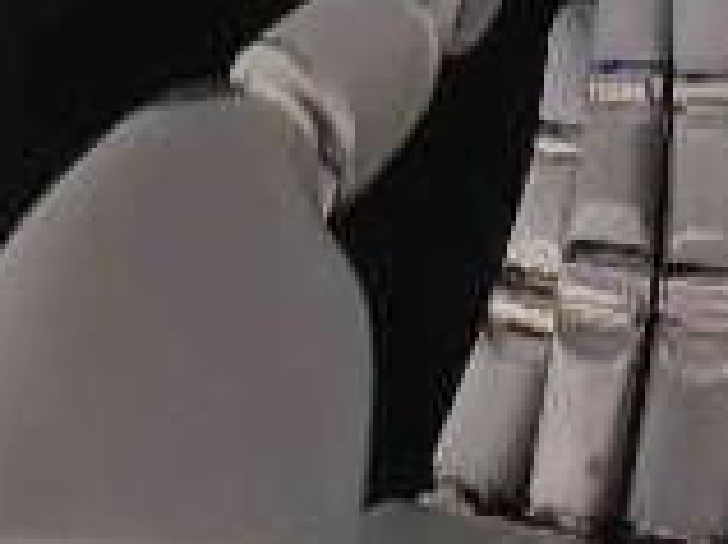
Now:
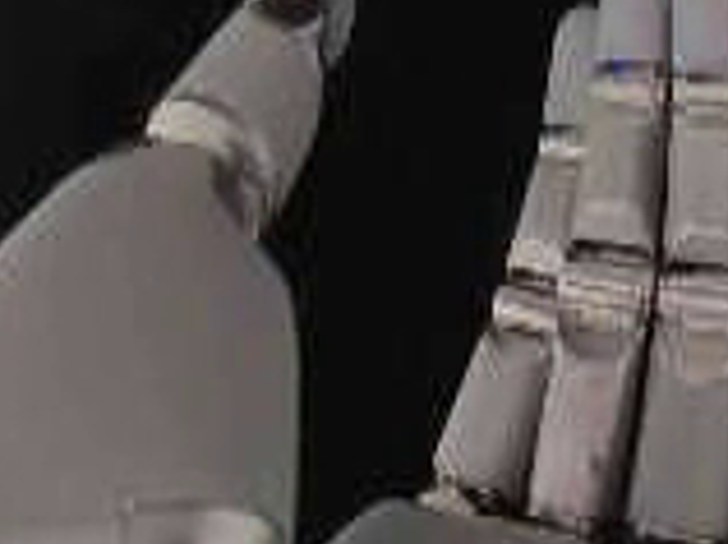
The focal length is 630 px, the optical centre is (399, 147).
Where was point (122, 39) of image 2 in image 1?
[63, 0]
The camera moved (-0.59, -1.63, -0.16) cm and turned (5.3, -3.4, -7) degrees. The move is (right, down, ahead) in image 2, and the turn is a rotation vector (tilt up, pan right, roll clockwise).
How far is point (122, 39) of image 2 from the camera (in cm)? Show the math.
In image 1: (63, 0)
Lens distortion: too large to triangulate
Depth ≈ 77.2 cm
